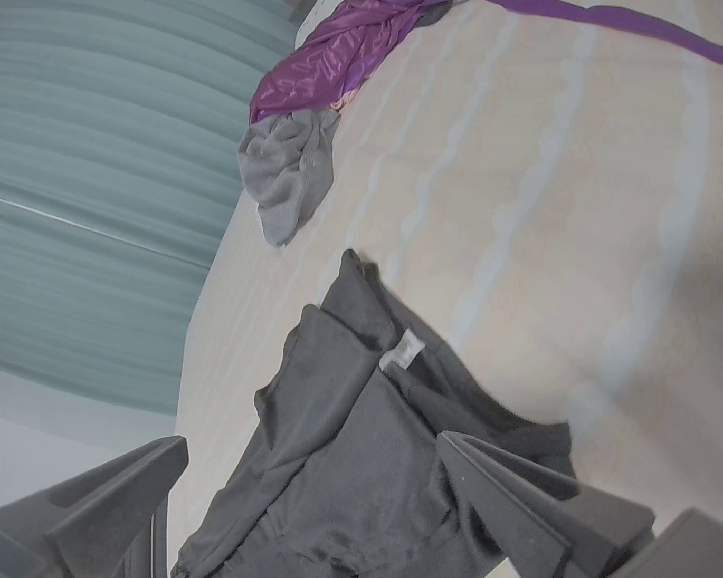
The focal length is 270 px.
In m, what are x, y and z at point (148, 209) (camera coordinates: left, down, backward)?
(1.197, -0.483, -1.232)

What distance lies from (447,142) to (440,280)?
0.11m

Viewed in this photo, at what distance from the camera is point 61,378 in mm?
1333

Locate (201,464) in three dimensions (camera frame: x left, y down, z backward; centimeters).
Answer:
(32.7, 37.8, -44.5)

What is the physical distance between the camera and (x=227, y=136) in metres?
1.27

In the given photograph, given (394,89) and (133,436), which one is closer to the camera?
(394,89)

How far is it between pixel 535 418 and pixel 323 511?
0.469 feet

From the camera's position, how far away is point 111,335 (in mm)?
1448

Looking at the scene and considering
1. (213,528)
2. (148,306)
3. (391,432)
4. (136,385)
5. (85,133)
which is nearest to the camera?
(391,432)

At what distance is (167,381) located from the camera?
1862mm

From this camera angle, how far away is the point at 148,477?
49 mm

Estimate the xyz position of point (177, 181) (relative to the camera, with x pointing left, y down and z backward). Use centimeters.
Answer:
(100.0, -62.8, -124.7)

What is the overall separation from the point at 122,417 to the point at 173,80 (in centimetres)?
262.3

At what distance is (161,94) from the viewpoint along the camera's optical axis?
98.3cm

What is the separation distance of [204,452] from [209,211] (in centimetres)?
138.6

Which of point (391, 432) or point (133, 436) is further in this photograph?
point (133, 436)

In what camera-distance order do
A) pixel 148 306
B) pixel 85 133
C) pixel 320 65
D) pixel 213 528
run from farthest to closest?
pixel 148 306, pixel 85 133, pixel 320 65, pixel 213 528

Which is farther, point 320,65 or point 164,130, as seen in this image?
point 164,130

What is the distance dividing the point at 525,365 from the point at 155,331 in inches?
86.04

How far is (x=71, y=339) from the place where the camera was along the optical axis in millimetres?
1288

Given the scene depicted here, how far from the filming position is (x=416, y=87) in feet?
0.84

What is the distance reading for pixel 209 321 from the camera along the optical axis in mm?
808

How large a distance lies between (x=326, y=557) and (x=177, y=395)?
257.2 centimetres
